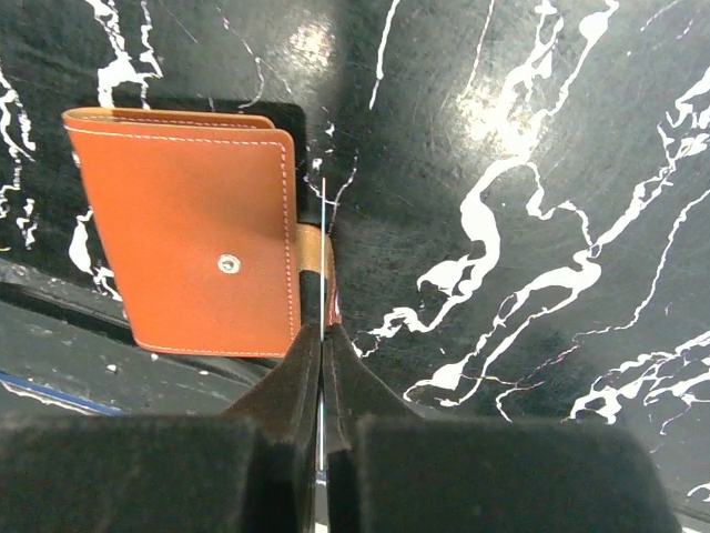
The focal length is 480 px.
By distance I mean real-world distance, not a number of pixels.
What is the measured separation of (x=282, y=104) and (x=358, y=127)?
27mm

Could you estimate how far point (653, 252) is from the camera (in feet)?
0.608

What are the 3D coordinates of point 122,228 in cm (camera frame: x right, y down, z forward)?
(-8.7, -1.4, 17.4)

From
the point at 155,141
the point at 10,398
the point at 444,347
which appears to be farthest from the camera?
the point at 10,398

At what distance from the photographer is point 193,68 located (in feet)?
0.509

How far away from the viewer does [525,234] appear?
0.607 ft

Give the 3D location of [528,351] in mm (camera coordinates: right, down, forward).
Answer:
(78, 38, 221)

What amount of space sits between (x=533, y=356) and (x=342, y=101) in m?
0.143

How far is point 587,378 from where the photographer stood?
9.02 inches

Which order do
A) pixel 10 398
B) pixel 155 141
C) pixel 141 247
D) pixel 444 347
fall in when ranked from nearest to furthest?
pixel 155 141
pixel 141 247
pixel 444 347
pixel 10 398

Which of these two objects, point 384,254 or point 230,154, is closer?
point 230,154

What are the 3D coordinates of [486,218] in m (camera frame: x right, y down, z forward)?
(0.049, -0.018, 0.182)

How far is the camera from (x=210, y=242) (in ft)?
0.574

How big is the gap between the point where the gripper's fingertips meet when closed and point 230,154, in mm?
64

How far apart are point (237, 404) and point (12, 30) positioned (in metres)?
0.153

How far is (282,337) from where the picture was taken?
0.662 ft

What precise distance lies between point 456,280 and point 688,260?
0.085 meters

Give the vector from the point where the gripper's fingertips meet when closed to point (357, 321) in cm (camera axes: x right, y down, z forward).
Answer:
(1.1, 0.4, 6.9)

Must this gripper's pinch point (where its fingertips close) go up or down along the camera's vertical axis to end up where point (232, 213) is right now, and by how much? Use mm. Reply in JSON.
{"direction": "up", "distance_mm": 39}

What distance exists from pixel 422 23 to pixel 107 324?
0.666 feet

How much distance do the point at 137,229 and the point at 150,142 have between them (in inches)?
1.43

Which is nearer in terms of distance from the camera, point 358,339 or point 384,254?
point 384,254

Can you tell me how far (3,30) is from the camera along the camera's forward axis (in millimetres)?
151

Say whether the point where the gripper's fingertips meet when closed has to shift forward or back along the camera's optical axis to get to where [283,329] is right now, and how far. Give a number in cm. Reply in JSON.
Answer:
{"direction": "forward", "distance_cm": 5.0}

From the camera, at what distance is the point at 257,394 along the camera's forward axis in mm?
88

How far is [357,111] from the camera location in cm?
16.1
